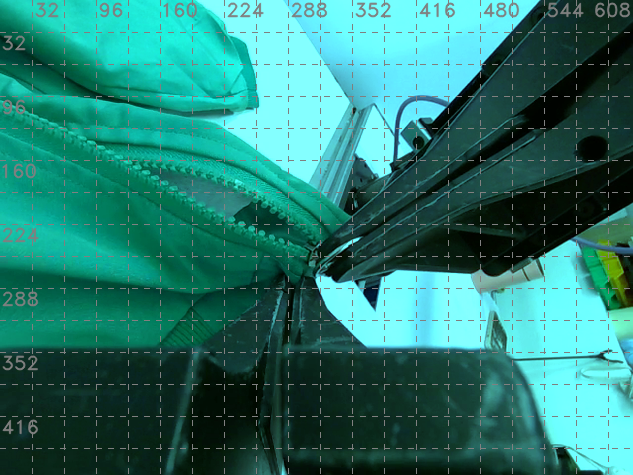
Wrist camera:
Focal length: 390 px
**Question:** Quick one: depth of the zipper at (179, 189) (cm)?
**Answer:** 15.5 centimetres

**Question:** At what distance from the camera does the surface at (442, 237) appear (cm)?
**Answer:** 14.1 centimetres

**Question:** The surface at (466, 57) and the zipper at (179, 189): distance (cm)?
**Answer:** 62.7 centimetres

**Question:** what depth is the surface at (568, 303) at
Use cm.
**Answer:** 269.0 centimetres

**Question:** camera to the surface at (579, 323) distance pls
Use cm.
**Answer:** 255.7 centimetres

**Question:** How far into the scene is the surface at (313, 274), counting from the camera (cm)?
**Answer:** 13.6 centimetres

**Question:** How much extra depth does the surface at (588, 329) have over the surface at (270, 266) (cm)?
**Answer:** 234.1 centimetres

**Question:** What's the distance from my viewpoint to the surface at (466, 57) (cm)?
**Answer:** 62.6 centimetres

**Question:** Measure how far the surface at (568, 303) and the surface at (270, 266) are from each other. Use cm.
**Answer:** 315.2 centimetres

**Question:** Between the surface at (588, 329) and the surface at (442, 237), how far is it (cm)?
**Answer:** 300.7 centimetres

